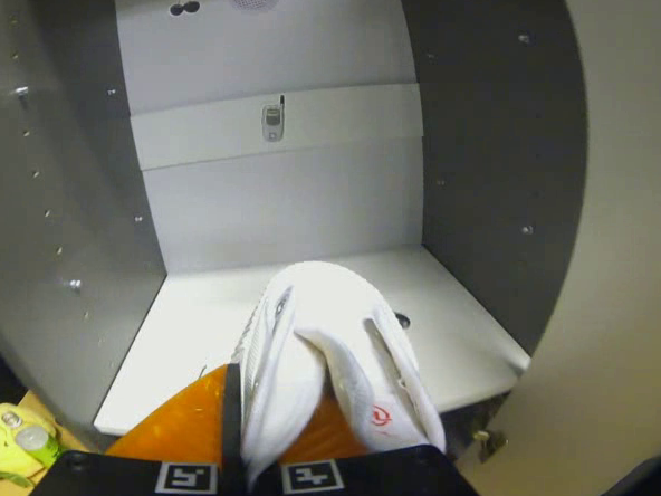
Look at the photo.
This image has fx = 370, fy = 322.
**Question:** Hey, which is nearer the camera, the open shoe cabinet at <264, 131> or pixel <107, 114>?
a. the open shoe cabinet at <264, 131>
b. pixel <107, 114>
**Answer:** b. pixel <107, 114>

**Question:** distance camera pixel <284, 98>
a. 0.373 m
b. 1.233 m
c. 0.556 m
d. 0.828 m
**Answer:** a. 0.373 m

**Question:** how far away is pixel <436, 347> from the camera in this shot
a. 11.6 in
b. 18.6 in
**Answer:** a. 11.6 in

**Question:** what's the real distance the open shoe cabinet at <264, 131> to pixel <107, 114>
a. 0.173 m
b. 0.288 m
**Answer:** a. 0.173 m

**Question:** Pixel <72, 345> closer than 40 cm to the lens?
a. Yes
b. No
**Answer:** a. Yes

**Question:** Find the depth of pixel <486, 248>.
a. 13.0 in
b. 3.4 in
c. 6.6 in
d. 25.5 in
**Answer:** a. 13.0 in

